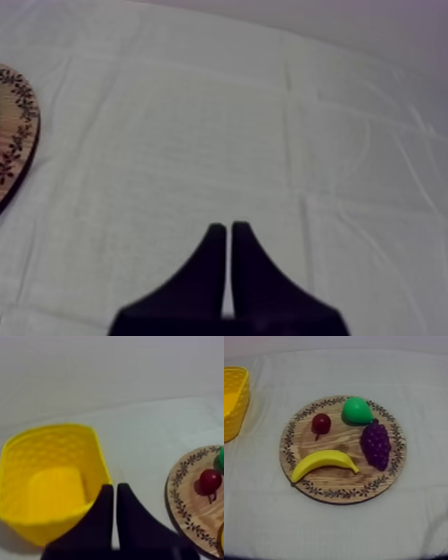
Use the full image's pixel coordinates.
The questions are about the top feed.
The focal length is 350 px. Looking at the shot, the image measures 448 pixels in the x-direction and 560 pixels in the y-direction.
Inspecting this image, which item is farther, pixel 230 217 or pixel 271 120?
pixel 271 120

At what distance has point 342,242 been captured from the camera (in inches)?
12.66

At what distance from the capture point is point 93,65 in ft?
1.429

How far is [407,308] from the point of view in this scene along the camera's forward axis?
27.9 cm

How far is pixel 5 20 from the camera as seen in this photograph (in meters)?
0.486

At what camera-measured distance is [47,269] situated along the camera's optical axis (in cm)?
24.9

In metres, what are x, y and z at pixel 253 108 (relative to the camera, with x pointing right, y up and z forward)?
(0.037, 0.077, 0.437)

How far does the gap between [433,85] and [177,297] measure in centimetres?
72.7

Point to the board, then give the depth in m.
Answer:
[7, 170], 0.294 m

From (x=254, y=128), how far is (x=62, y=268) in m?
0.262

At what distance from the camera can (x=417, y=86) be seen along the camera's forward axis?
581mm

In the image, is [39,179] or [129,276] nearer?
[129,276]

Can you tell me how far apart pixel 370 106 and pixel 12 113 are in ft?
1.621

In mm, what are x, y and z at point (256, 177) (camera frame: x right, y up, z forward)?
(34, -10, 359)

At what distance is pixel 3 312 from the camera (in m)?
0.215

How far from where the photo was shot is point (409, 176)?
40.7cm

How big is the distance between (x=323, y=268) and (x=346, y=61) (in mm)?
416

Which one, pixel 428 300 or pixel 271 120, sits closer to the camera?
pixel 428 300
